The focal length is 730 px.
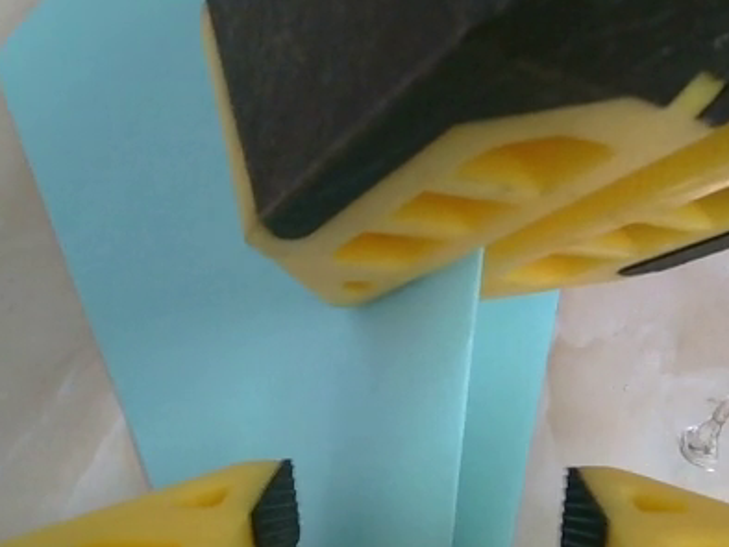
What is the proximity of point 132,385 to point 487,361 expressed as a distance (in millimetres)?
65

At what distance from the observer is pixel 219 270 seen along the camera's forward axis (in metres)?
0.145

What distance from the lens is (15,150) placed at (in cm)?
16.0

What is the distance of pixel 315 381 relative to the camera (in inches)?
5.26

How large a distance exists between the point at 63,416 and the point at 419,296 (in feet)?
0.240

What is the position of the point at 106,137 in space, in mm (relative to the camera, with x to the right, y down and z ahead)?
(-56, -30, 161)

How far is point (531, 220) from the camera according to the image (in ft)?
0.230

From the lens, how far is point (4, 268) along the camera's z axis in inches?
5.79

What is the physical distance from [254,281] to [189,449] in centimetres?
3.3

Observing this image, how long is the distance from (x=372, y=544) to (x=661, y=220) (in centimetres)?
7.2

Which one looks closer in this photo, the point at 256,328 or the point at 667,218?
the point at 667,218

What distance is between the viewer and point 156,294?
0.143 m

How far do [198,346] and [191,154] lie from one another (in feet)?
0.145

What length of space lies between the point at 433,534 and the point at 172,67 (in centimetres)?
11.7

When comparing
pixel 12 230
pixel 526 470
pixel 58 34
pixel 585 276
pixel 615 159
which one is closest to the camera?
pixel 615 159

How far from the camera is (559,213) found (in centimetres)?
7.3

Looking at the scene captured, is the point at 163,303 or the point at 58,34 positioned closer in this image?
the point at 163,303

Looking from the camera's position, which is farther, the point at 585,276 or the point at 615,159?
the point at 585,276

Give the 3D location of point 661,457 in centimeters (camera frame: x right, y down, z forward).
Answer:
(5.2, 3.2, 12.6)

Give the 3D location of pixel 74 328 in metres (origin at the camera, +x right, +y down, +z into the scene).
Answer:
(-0.054, 0.010, 0.141)

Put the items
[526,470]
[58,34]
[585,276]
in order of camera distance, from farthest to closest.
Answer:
[58,34] → [526,470] → [585,276]

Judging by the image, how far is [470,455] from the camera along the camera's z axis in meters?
0.128

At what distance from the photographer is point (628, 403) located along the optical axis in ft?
0.427
